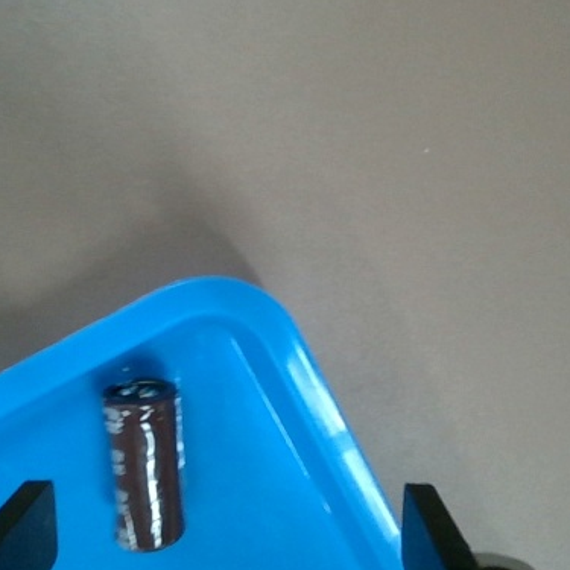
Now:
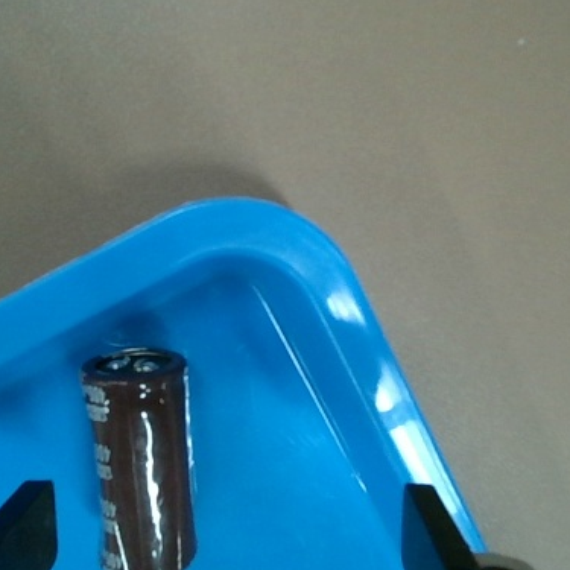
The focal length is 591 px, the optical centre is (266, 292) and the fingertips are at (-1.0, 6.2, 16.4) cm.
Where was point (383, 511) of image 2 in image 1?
[329, 503]
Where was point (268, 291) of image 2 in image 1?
[240, 341]
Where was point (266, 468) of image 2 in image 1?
[239, 468]
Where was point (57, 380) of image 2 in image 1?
[82, 402]
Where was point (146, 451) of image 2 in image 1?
[147, 455]
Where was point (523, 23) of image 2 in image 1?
[428, 136]
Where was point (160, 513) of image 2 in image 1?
[159, 499]
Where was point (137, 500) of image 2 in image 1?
[141, 490]
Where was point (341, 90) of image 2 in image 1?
[292, 188]
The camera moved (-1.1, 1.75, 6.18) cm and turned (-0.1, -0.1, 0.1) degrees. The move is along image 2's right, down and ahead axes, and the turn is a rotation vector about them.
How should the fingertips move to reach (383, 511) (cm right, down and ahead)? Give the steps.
Same point in image 1: (329, 503)
Lens distortion: small
Corrected for the turn = (329, 503) rotated by (0.1, 0.1, -0.1) degrees = (330, 502)
Shift in x = 330 - 383 = -53 px
Pixels from centre = 330 - 266 = 64 px
Depth = (focal length · move right - pixels from centre · move ahead) / shift = (591 · (-1.1) - 64 · 6.18) / (-53) = (-650.1 - 395.52) / (-53) = -1045.62 / (-53) = 19.7 cm
Right of the camera = (x - centre x) · depth / focal length = (383 - 266) · 19.7 / 591 = 3.9 cm
Down from the camera = (y - centre y) · depth / focal length = (511 - 292) · 19.7 / 591 = 7.3 cm
From the fingertips = (right, down, depth) - fingertips = (3.9, 7.3, 19.7) - (-1.0, 6.2, 16.4) = (4.9, 1.1, 3.3) cm
Between the fingers? no
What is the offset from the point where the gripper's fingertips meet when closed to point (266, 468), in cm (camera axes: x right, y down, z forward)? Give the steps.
Same point in image 1: (239, 468)
Lens distortion: small
Corrected for the turn = (239, 468) rotated by (0.1, 0.1, -0.1) degrees = (240, 467)
Shift in x = 240 - 266 = -26 px
Pixels from centre = 240 - 266 = -26 px
Depth = (focal length · move right - pixels from centre · move ahead) / shift = (591 · (-1.1) - (-26) · 6.18) / (-26) = (-650.1 - (-160.68)) / (-26) = -489.42 / (-26) = 18.8 cm
Right of the camera = (x - centre x) · depth / focal length = (266 - 266) · 18.8 / 591 = 0.0 cm
Down from the camera = (y - centre y) · depth / focal length = (468 - 292) · 18.8 / 591 = 5.6 cm
From the fingertips = (right, down, depth) - fingertips = (0.0, 5.6, 18.8) - (-1.0, 6.2, 16.4) = (1.0, -0.6, 2.4) cm
Between the fingers? no
